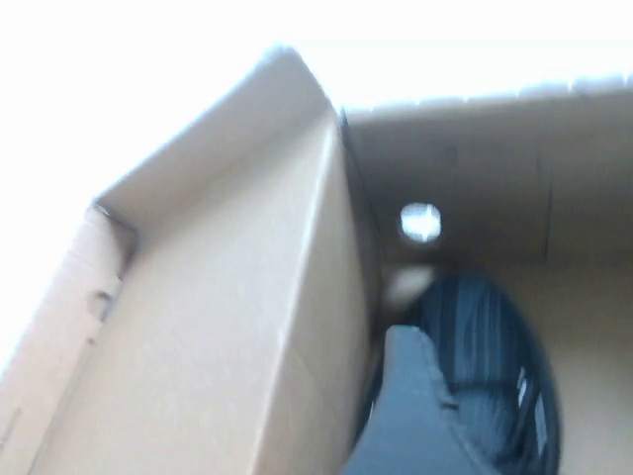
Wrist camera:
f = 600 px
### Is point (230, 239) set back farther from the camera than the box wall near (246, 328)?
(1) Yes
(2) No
(1)

